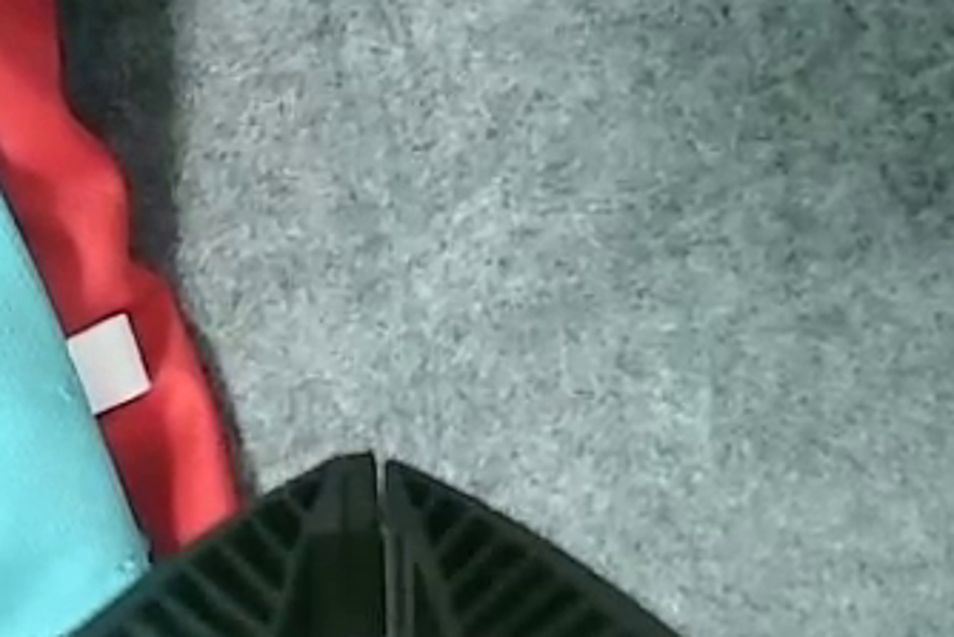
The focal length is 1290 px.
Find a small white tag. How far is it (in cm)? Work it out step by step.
Location: (109, 361)
Edge pixels: (95, 326), (124, 401)
Span in pixels = sqrt((124 - 95)^2 + (401 - 326)^2) = 80 px
Physical span: about 1.3 cm
Depth = focal length * physical span / span in pixels = 1290 * 1.3 / 80 = 21.0 cm
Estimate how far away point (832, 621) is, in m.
0.196
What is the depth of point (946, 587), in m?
0.193
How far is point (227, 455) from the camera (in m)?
0.214
